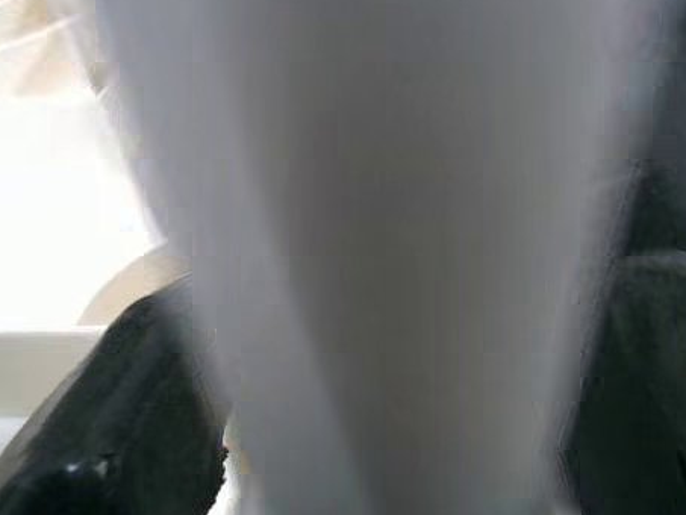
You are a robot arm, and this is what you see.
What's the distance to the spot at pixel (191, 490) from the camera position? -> ~75 mm
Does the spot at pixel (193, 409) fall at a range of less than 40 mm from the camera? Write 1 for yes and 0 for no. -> 0
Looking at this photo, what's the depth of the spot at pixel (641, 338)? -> ~81 mm
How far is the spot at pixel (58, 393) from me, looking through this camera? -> ~73 mm
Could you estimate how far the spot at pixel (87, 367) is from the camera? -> ~74 mm
